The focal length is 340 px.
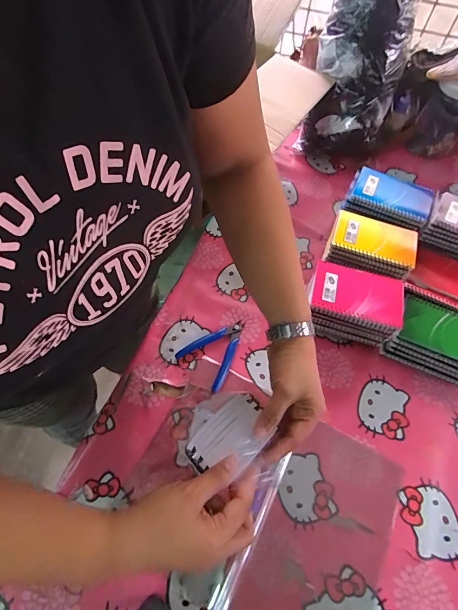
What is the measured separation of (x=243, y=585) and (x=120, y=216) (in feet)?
1.443

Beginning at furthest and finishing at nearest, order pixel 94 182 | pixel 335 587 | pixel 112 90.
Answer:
pixel 335 587
pixel 94 182
pixel 112 90

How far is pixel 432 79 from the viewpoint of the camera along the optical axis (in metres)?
0.680

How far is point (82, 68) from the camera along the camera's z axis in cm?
17.1

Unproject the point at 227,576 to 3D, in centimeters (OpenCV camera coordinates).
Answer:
(-0.2, 31.8, 42.3)

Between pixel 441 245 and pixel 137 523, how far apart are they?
0.626 m

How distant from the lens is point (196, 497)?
314 mm

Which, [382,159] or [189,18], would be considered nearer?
[189,18]

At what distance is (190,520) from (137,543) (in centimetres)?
4.5

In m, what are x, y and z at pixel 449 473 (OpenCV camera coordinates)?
(0.300, 0.229, 0.489)

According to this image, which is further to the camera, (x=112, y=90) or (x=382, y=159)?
(x=382, y=159)

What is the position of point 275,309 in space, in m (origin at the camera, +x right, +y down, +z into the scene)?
(0.053, 0.004, 0.396)

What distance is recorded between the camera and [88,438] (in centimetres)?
48.2

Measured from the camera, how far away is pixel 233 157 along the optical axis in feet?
1.150

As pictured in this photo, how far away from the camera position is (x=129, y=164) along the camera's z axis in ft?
0.715

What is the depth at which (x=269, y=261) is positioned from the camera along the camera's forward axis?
0.390 metres

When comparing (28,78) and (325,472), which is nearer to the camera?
(28,78)

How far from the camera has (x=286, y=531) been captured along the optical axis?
0.447 meters

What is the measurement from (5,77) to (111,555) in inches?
12.69

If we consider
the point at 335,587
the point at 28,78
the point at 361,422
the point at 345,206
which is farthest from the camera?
the point at 345,206

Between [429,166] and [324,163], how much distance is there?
23.5 cm

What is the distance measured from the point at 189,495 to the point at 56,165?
0.283 meters

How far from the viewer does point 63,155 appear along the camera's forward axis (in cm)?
19.3
